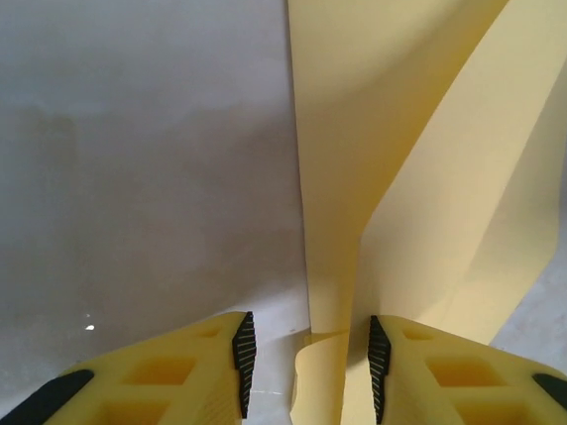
How far is the paper located at (429, 62) from the end of the gripper fingers? A rough figure will do.
8 centimetres.
